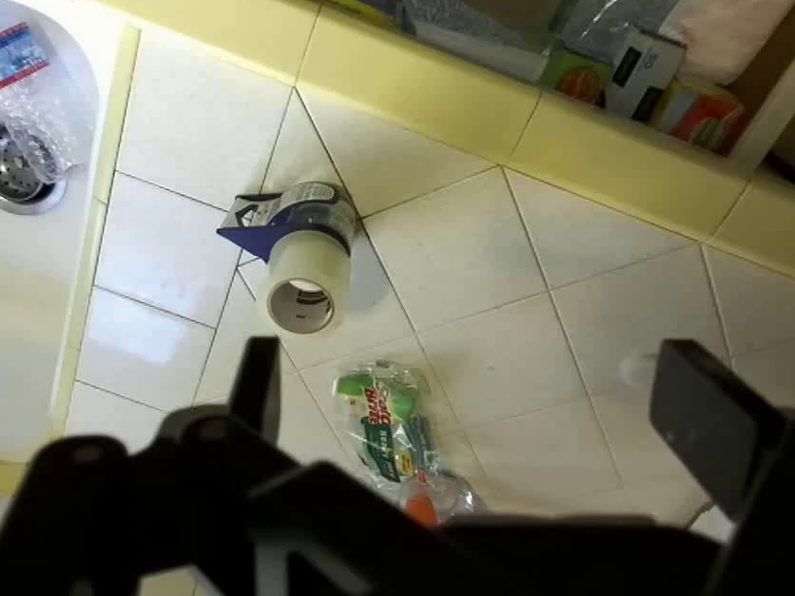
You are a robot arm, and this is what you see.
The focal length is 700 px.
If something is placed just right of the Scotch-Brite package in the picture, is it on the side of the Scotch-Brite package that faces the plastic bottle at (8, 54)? no
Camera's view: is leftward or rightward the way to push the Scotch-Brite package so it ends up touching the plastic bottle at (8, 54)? leftward
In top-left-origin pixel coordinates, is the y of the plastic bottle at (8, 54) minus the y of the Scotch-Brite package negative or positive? negative
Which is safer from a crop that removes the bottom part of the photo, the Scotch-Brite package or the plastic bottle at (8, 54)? the plastic bottle
